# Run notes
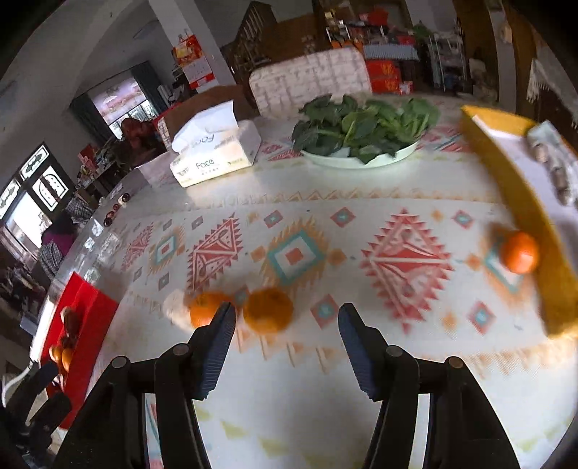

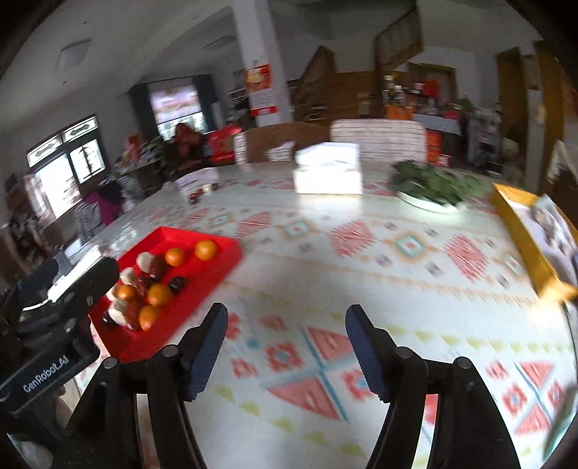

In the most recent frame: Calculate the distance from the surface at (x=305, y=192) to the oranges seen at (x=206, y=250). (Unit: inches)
10.0 in.
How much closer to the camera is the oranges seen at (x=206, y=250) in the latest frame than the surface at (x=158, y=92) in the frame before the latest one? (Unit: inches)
164.1 in.
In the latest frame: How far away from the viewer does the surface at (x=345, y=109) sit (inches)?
119.7 in.
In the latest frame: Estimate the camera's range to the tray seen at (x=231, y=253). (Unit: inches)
11.8 in.
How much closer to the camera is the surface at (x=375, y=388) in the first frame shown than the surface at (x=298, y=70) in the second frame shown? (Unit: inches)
137.2 in.
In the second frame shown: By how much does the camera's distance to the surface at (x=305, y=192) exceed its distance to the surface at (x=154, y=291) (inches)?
8.8 in.
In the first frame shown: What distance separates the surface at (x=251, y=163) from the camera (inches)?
12.1 in.
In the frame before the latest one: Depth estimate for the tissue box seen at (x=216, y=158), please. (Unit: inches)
11.7 in.
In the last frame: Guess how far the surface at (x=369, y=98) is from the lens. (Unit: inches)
111.5 in.
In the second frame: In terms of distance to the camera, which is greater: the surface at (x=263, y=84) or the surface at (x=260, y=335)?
The surface at (x=263, y=84).
